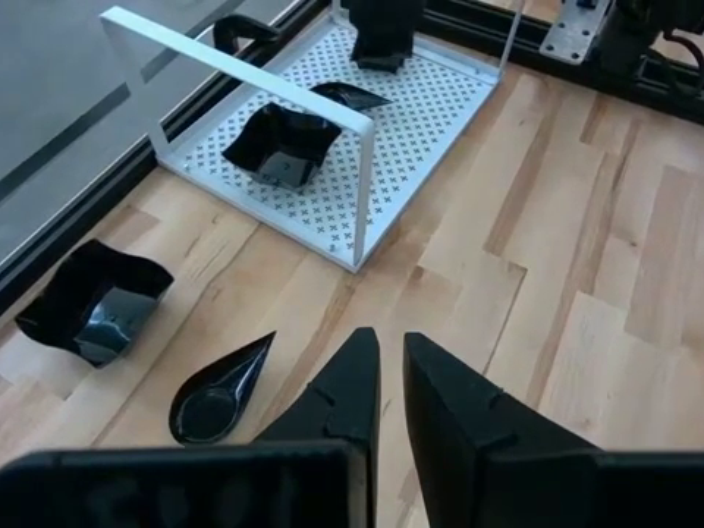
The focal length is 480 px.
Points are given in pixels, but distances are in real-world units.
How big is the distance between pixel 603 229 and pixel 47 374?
48.4cm

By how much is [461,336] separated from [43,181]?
168.3 cm

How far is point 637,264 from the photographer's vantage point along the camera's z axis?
0.420 metres

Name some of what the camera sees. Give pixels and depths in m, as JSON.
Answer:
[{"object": "square plate", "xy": [94, 301], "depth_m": 0.377}, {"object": "teardrop plate", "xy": [220, 390], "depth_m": 0.338}]

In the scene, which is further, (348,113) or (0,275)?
(0,275)

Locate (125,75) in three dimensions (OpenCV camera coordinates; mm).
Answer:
(-183, -152, 382)

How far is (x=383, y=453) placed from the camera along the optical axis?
329mm

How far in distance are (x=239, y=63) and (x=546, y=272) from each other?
297 millimetres

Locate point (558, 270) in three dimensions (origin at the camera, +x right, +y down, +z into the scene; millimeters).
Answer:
(180, 6, 414)

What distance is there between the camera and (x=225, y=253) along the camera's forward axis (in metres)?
0.416

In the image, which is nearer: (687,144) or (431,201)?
(431,201)

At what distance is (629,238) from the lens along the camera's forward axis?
435 mm

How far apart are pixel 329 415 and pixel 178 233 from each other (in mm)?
393

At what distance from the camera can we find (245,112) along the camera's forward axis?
510mm

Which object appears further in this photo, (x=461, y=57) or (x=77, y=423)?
(x=461, y=57)

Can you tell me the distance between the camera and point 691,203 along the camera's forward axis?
459 millimetres

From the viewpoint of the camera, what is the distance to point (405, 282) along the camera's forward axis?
404mm

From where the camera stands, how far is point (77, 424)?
335mm
